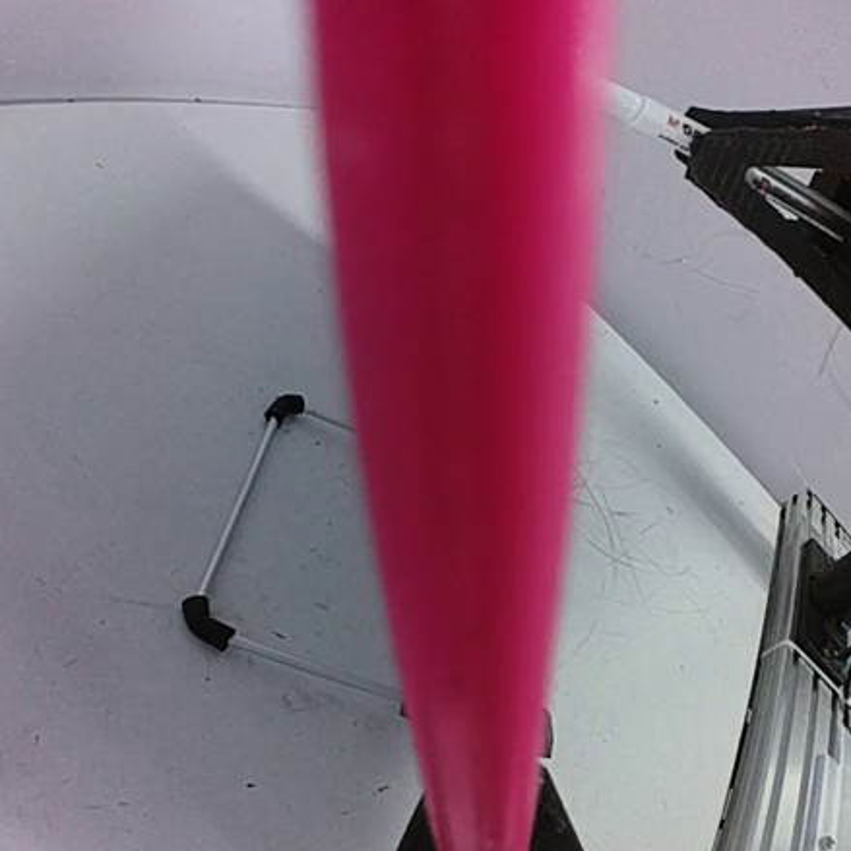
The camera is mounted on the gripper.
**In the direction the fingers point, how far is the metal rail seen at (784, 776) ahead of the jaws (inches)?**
Still 7.4 in.

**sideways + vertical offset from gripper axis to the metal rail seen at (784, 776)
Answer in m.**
The gripper should go 0.195 m to the right and 0.277 m down.

